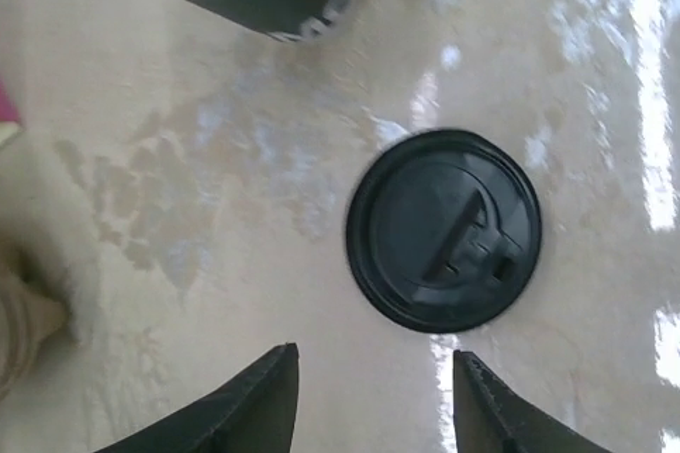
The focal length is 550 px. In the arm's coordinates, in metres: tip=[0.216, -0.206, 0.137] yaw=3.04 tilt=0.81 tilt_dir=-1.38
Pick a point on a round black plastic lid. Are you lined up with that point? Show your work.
Round black plastic lid: pixel (444, 228)
Spot straight below the gripper: (453, 306)
Error right in the image: about -0.006 m
Error up in the image: about 0.037 m
Image right, in the arm's axes = (cos(yaw), sin(yaw)) = (cos(3.04), sin(3.04)) = (-0.995, 0.101)
Image up, in the arm's axes = (-sin(yaw), cos(yaw)) = (-0.101, -0.995)
Move = error right * image right + error up * image up = -0.006 * (-0.995, 0.101) + 0.037 * (-0.101, -0.995) = (0.002, -0.037) m
New position = tip + move = (0.216, -0.206) + (0.002, -0.037) = (0.218, -0.243) m
Distance to move = sqrt(0.002^2 + (-0.037)^2) = 0.037 m
Lined up (within 0.02 m)? 0.037 >= 0.02, so no
